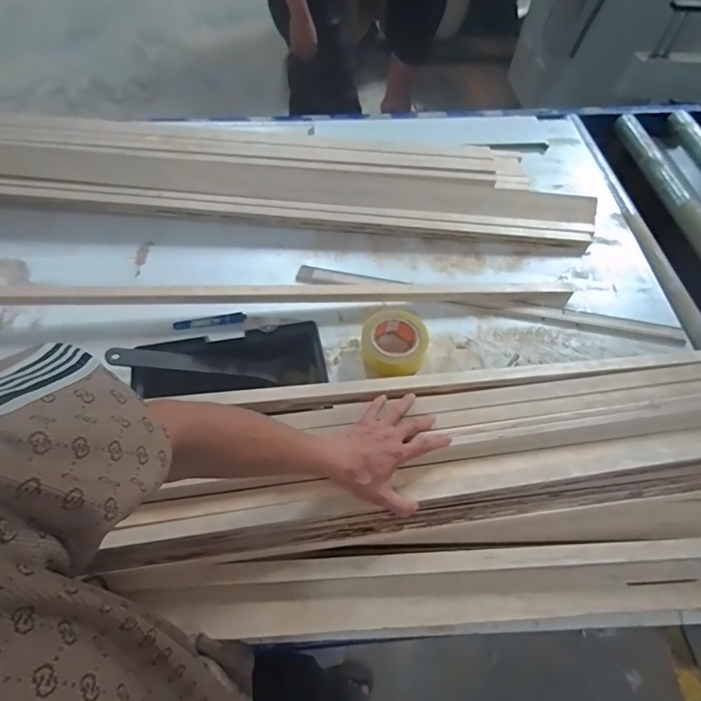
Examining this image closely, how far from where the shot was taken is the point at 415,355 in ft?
2.740

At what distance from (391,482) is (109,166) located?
965 mm

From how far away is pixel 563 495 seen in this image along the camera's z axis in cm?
64.8

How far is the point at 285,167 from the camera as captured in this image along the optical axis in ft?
3.485

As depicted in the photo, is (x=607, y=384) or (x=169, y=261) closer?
(x=607, y=384)

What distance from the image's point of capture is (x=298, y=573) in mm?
600

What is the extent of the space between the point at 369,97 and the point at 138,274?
6.478 ft

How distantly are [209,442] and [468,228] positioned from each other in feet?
2.672

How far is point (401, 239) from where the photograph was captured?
103.4 cm

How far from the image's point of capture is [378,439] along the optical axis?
59.8 centimetres

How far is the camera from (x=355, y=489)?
57.6 centimetres

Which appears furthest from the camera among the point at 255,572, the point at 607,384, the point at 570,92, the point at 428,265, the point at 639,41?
the point at 570,92

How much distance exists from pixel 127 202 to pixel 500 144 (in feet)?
3.008

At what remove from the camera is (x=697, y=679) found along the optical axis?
1239 millimetres

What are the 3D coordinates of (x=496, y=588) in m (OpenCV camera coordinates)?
(0.194, 0.316, 0.615)

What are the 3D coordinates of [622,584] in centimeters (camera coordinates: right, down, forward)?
(36.8, 31.6, 62.8)

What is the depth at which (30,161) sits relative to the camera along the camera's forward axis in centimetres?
104.6

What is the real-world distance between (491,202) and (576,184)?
0.896 feet

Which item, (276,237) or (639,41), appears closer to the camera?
(276,237)

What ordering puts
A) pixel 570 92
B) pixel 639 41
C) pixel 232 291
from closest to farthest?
pixel 232 291
pixel 639 41
pixel 570 92

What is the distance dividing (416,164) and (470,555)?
2.822ft

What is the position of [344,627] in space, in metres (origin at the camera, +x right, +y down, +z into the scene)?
(-0.008, 0.351, 0.586)

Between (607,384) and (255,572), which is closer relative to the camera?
(255,572)
